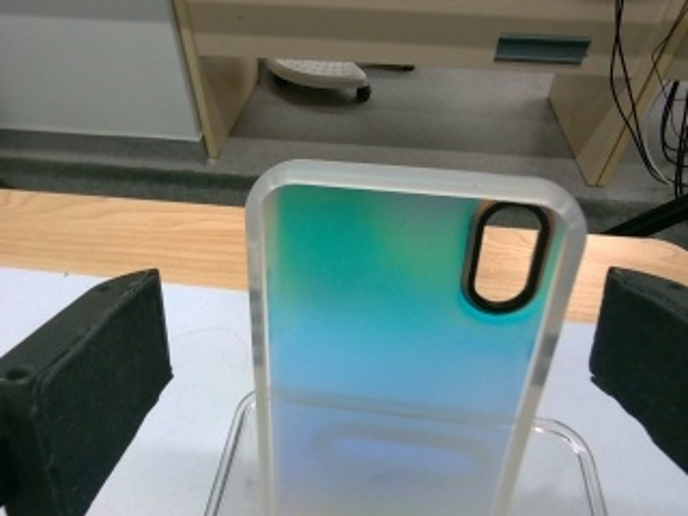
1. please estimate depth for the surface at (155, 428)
roughly 20.6 centimetres
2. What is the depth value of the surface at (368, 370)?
roughly 12.7 centimetres
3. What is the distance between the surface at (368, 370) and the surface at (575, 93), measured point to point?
roughly 173.1 centimetres
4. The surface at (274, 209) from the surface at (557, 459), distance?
roughly 17.2 centimetres
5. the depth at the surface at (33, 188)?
roughly 137.5 centimetres
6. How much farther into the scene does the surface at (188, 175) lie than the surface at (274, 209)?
roughly 132.9 centimetres
